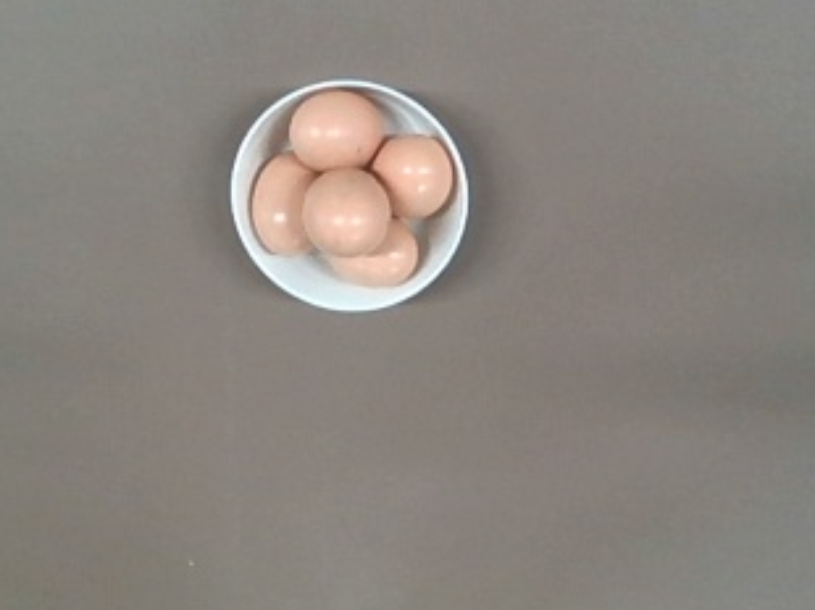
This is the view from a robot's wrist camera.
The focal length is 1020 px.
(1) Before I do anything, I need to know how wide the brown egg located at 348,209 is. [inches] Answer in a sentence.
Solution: The breadth of the brown egg located at 348,209 is about 1.7 inches.
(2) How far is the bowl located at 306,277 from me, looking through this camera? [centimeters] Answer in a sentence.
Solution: The bowl located at 306,277 has a depth from the camera of 53.9 centimeters.
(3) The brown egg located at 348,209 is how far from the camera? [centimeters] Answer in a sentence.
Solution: The brown egg located at 348,209 is at a depth of 49.3 centimeters.
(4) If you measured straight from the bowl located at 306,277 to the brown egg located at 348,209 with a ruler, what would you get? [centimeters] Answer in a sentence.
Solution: The estimated distance from the brown egg located at 348,209 to the bowl located at 306,277 is 6.1 centimeters.
